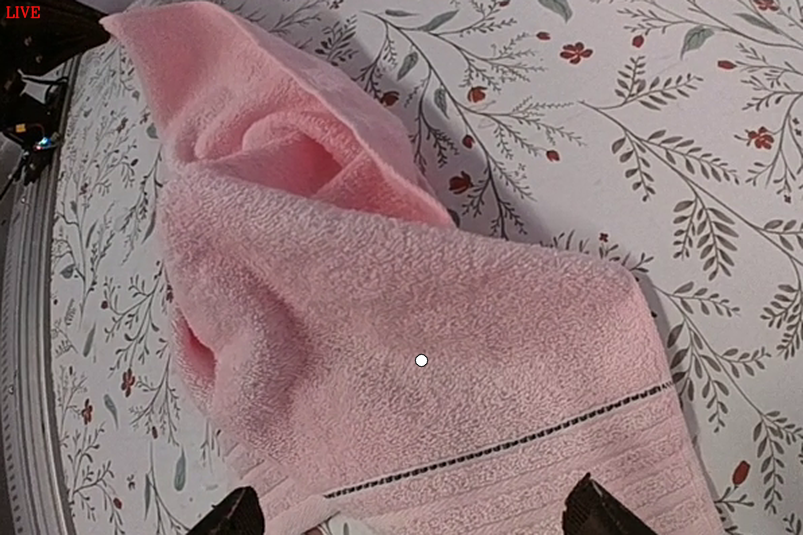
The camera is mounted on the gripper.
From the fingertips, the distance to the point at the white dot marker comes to 95 millimeters.
